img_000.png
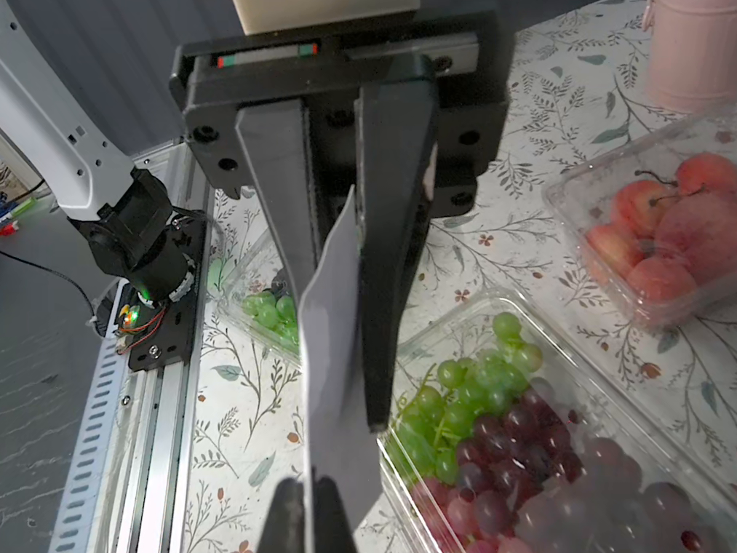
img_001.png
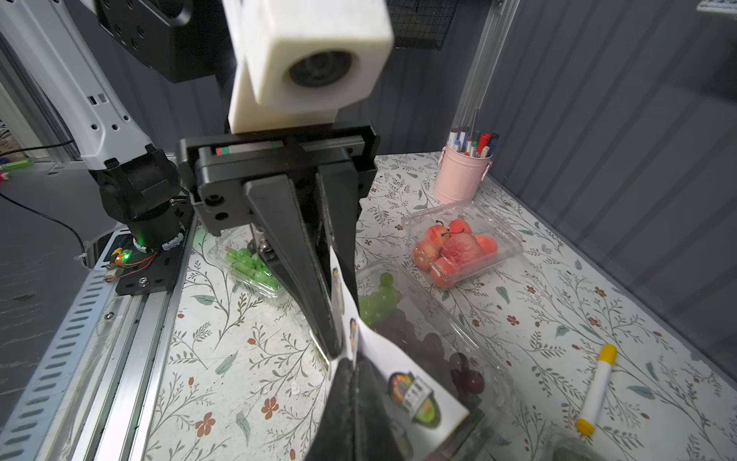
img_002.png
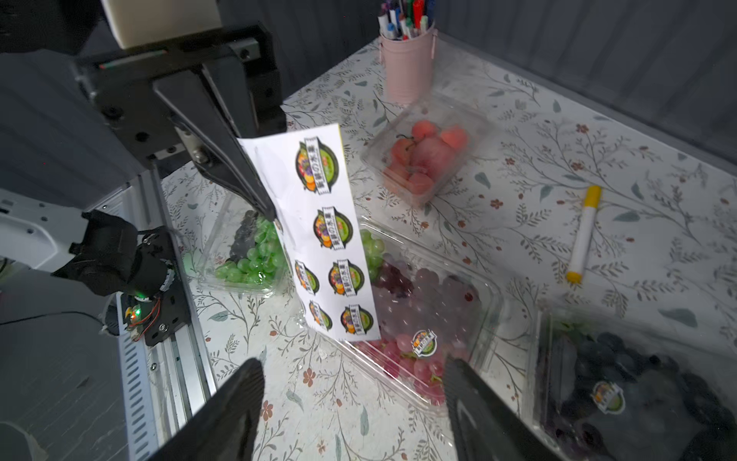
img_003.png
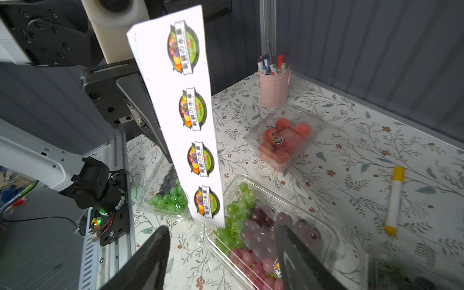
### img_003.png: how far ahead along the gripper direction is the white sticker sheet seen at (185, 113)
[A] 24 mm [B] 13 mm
A

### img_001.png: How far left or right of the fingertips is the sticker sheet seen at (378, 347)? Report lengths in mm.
Right: 7 mm

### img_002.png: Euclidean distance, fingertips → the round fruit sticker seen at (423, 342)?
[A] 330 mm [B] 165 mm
B

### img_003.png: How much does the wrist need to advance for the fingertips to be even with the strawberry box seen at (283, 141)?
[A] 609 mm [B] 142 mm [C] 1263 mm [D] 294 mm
D

